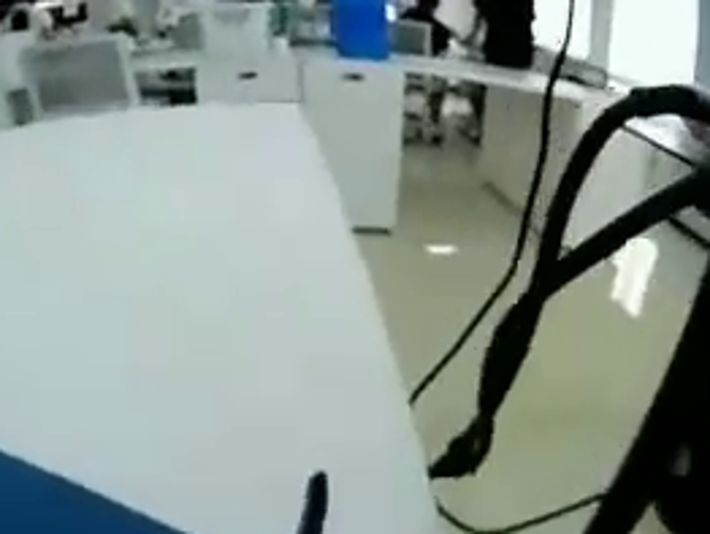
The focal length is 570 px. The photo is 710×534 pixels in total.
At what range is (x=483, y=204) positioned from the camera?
3090 millimetres

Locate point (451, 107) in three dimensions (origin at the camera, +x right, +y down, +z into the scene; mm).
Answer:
(781, -1256, 4339)

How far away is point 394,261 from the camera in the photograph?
90.29 inches

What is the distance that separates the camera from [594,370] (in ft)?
5.830

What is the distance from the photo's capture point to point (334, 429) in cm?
22.2

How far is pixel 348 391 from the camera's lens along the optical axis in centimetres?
24.7

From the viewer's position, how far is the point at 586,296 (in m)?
2.271

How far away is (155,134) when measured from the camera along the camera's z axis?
74.2 cm

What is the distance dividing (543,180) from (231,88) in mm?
1466

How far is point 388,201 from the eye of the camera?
244.8 cm

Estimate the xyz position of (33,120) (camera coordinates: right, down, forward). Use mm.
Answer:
(-1212, -666, 2022)

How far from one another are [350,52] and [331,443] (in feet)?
7.904

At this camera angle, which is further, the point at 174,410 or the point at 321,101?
the point at 321,101

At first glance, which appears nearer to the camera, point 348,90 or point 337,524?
point 337,524

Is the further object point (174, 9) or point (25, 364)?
point (174, 9)

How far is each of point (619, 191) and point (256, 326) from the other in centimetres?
270.7

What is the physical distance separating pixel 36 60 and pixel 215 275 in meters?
2.127

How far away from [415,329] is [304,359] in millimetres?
1588

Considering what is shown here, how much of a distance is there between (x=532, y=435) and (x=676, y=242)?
248.0 centimetres

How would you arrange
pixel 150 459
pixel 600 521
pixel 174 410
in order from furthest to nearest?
pixel 600 521 → pixel 174 410 → pixel 150 459

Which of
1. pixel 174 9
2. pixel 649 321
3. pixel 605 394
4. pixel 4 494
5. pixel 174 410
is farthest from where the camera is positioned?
pixel 174 9

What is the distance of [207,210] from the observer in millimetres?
448

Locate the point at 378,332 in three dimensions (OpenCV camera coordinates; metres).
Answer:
(0.012, 0.033, 0.294)
